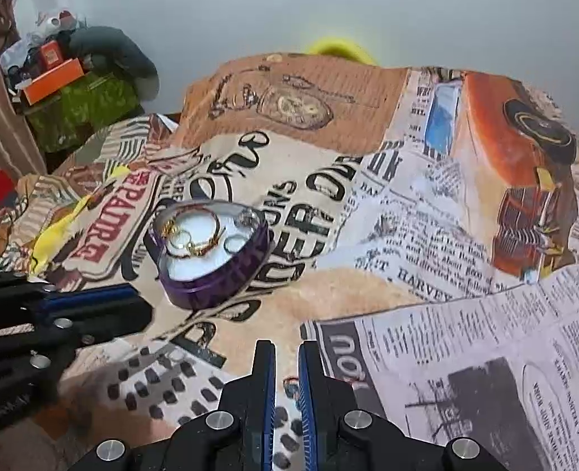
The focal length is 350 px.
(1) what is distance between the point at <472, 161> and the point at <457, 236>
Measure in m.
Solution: 0.265 m
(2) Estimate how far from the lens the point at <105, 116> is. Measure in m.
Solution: 1.444 m
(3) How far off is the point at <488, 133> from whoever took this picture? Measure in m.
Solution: 0.503 m
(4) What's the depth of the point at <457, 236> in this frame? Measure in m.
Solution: 0.289 m
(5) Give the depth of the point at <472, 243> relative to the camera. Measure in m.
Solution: 0.282 m
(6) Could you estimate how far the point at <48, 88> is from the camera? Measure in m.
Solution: 1.152 m
